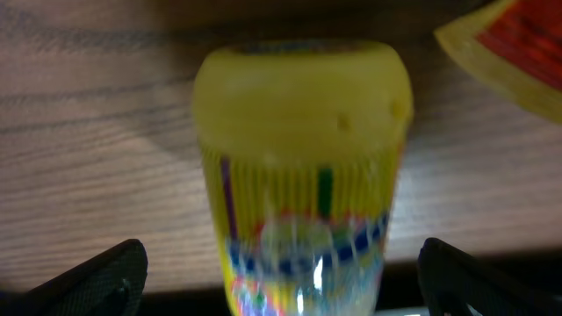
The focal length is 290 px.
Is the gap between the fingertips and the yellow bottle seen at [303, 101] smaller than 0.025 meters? No.
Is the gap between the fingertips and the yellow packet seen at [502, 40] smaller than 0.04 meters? No.
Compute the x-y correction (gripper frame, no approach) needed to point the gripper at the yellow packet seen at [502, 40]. Right 0.065 meters, up 0.068 meters.
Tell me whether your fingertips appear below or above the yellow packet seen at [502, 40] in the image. Below.
